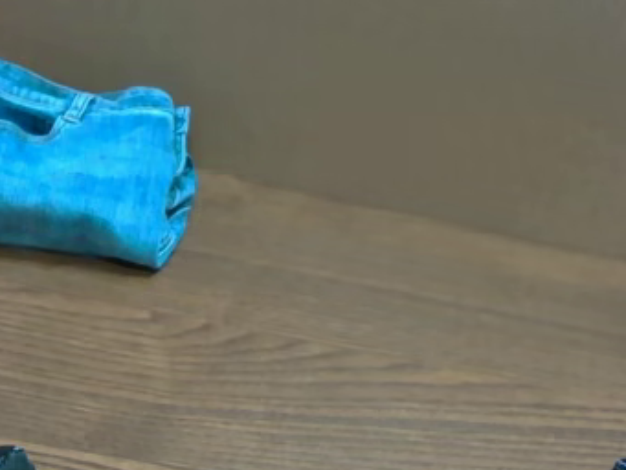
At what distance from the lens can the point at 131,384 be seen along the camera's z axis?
331mm

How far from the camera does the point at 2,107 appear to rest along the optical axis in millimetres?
489

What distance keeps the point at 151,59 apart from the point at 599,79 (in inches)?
16.32

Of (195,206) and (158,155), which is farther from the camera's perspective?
(195,206)

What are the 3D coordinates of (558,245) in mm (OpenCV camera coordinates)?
(265, 11, 638)

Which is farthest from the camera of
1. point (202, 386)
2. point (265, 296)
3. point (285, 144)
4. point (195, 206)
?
point (285, 144)

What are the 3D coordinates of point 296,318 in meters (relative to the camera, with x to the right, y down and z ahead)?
(-0.012, 0.059, 0.421)

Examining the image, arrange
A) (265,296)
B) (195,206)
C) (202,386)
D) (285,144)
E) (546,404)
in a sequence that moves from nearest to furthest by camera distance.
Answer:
(202,386)
(546,404)
(265,296)
(195,206)
(285,144)

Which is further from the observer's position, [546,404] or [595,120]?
[595,120]

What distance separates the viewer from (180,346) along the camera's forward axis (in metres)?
0.37

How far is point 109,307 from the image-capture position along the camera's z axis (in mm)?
387

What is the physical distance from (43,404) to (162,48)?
1.183 ft

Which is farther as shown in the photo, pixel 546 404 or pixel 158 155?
pixel 158 155

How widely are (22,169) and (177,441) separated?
0.23 meters

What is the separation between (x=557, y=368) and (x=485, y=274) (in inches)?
5.00

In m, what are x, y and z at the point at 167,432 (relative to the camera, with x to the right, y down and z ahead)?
(-0.076, 0.103, 0.306)

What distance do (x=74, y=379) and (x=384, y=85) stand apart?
38.0 cm

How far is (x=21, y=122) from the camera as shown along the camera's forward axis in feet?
1.58

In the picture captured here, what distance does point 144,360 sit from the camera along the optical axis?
1.148 feet

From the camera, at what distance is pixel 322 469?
30.5 centimetres

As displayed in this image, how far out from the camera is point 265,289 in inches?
17.46

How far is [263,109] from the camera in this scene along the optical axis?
0.58 meters

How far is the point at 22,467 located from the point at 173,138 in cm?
41.2
